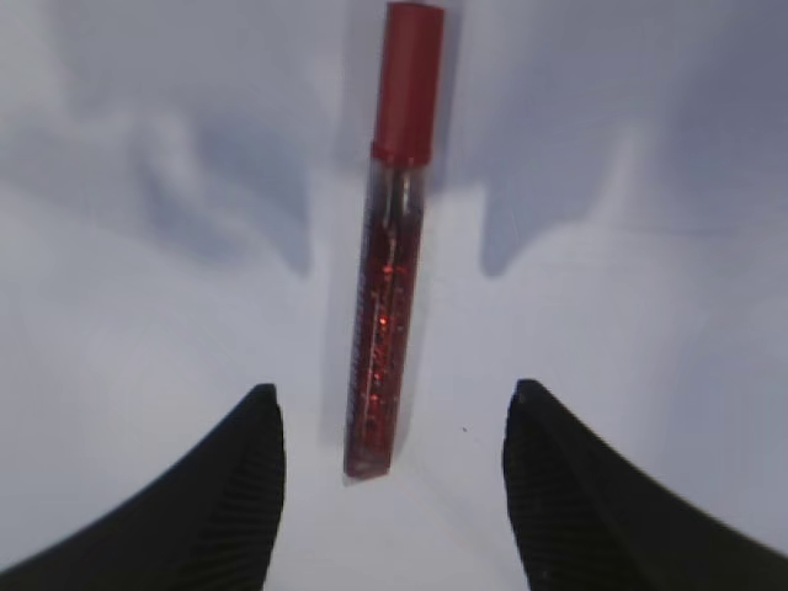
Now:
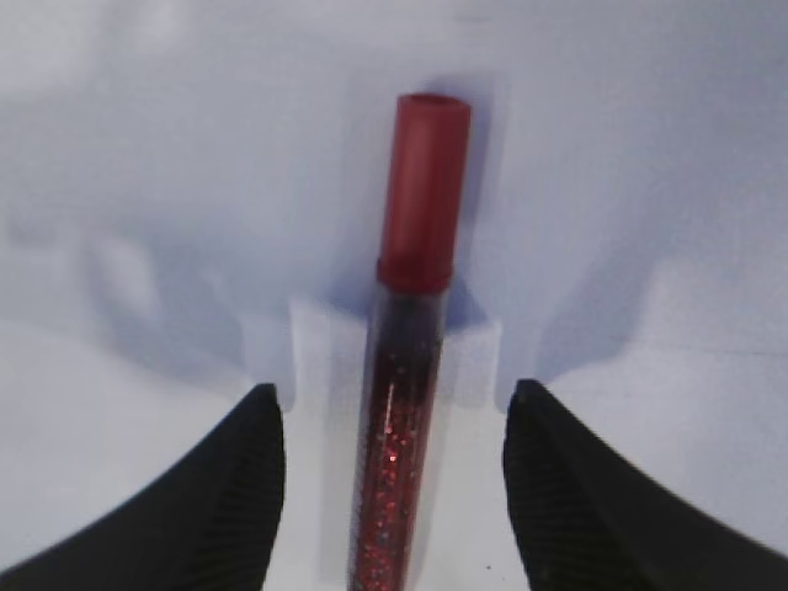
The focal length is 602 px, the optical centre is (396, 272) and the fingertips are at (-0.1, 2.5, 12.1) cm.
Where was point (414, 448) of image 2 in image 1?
[401, 304]
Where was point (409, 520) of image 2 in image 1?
[398, 370]
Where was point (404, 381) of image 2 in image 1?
[393, 244]
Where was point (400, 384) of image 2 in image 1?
[390, 245]
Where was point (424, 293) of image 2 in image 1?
[409, 167]
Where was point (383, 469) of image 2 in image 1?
[376, 324]
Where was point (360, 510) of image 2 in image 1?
[357, 364]
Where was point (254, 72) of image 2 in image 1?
out of view
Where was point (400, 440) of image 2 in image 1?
[390, 297]
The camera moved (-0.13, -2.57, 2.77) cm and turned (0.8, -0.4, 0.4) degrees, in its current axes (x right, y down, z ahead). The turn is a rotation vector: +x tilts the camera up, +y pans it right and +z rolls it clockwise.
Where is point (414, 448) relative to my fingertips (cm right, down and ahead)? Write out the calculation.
Same point in image 1: (401, 304)
Lens distortion: small
Without the rotation = (401, 304) rotated by (-0.8, 0.4, -0.4) degrees = (405, 312)
Disparity in y = 312 − 448 = -136 px
Pixels from centre = 312 − 272 = 40 px
Depth = (focal length × move down − pixels from centre × move ahead) / disparity = (602 × (-2.57) − 40 × 2.77) / (-136) = (-1547.14 − 110.8) / (-136) = -1657.94 / (-136) = 12.2 cm
Right of the camera = (x − centre x) × depth / focal length = (414 − 396) × 12.2 / 602 = 0.4 cm
Down from the camera = (y − centre y) × depth / focal length = (448 − 272) × 12.2 / 602 = 3.6 cm
Offset = (right, down, depth) − fingertips = (0.4, 3.6, 12.2) − (-0.1, 2.5, 12.1) = (0.5, 1.1, 0.1) cm
Is that point where the fingertips would close? yes
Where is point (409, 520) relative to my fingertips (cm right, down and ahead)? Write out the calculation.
Same point in image 1: (398, 370)
Lens distortion: small
Without the rotation = (398, 370) rotated by (-0.8, 0.4, -0.4) degrees = (403, 379)
Disparity in y = 379 − 520 = -141 px
Pixels from centre = 379 − 272 = 107 px
Depth = (focal length × move down − pixels from centre × move ahead) / disparity = (602 × (-2.57) − 107 × 2.77) / (-141) = (-1547.14 − 296.39) / (-141) = -1843.53 / (-141) = 13.1 cm
Right of the camera = (x − centre x) × depth / focal length = (409 − 396) × 13.1 / 602 = 0.3 cm
Down from the camera = (y − centre y) × depth / focal length = (520 − 272) × 13.1 / 602 = 5.4 cm
Offset = (right, down, depth) − fingertips = (0.3, 5.4, 13.1) − (-0.1, 2.5, 12.1) = (0.4, 2.9, 1.0) cm
Is that point where the fingertips would close? no
